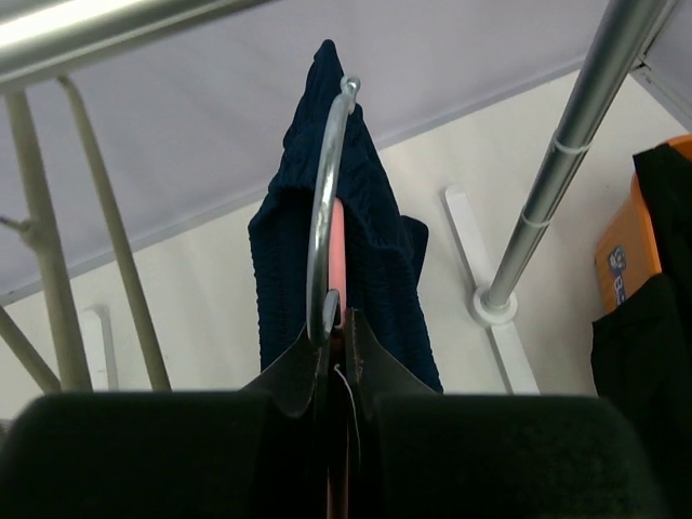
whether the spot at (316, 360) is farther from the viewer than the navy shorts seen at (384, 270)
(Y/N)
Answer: N
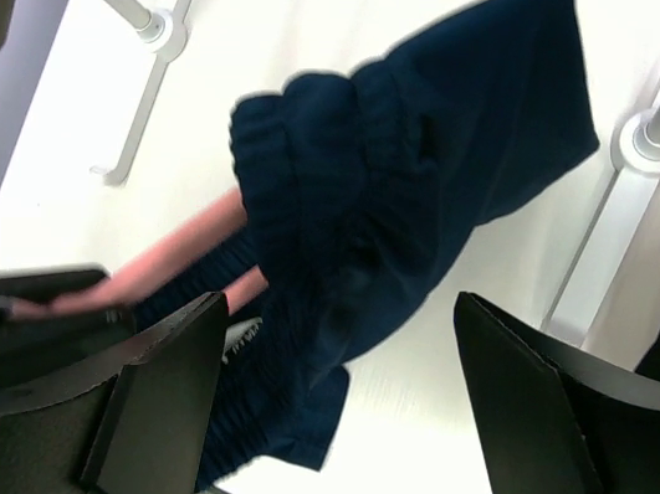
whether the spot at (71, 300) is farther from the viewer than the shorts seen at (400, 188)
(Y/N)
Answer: N
